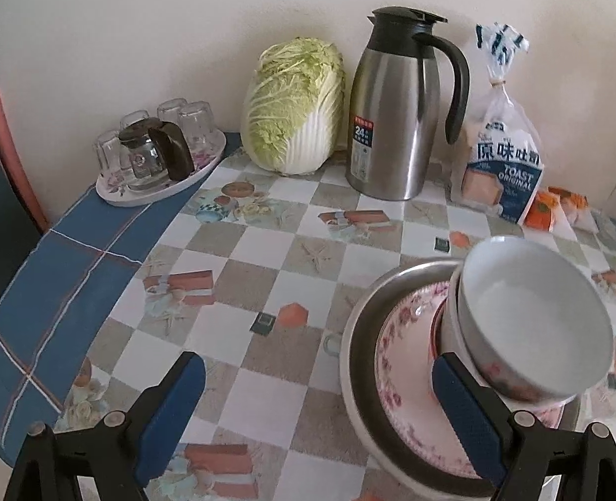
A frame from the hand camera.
Input: Please report the distance between the lens and the blue plaid cloth seen at (69, 268).
Options: 130.5 centimetres | 68.6 centimetres | 36.1 centimetres | 248.0 centimetres
Output: 36.1 centimetres
Input: Tell me which of pixel (461, 26) and pixel (383, 406) sits nearer to the lens.
Options: pixel (383, 406) | pixel (461, 26)
Output: pixel (383, 406)
Input: How far off is the bench seen at (268, 278) from whoever took this picture?
Options: 34.0 centimetres | 18.6 centimetres
Output: 34.0 centimetres
Input: Quick one: depth of pixel (70, 207)?
Options: 17.5 centimetres | 47.3 centimetres | 28.8 centimetres
Output: 47.3 centimetres
Input: Please compare pixel (424, 48) and pixel (128, 156) and say which is nearer to the camera.
Options: pixel (128, 156) | pixel (424, 48)
Output: pixel (424, 48)
Input: Give the depth of pixel (251, 67) relative to the camera.
Options: 49.7 centimetres | 25.2 centimetres
Output: 49.7 centimetres
Input: How far apart, point to point, are the bench seen at (268, 278) and the blue plaid cloth seen at (69, 268)?
Options: 32.0 centimetres | 13.5 centimetres | 49.2 centimetres | 20.8 centimetres
Output: 32.0 centimetres
